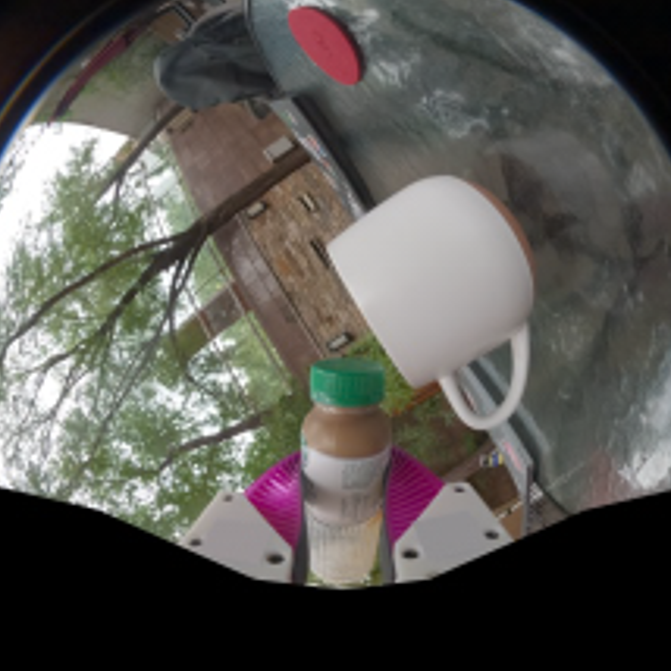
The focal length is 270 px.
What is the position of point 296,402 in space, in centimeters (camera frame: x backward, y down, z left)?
(-291.1, 73.1, 42.9)

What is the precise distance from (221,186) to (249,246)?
1.37 meters

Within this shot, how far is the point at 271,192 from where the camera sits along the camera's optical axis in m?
3.63

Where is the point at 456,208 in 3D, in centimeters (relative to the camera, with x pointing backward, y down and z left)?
(-12.1, -6.6, -6.2)

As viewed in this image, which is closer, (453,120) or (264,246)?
(453,120)

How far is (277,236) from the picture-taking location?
3611mm

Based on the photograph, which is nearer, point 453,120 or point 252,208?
point 453,120

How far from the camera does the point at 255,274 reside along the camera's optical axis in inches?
146.92

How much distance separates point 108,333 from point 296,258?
3.38 meters

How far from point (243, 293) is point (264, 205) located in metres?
1.34

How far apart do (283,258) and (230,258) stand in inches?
36.13

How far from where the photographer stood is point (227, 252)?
12.577 feet

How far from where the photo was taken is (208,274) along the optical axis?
386.0 cm

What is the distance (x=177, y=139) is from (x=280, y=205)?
3.65 meters

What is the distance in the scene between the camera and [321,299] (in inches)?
137.02

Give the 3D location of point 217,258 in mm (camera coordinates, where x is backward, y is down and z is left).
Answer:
(-3834, -1184, 1808)

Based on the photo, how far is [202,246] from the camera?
3831 mm

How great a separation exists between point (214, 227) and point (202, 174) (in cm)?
136.5

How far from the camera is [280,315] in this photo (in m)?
3.64

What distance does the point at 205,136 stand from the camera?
389.9 cm
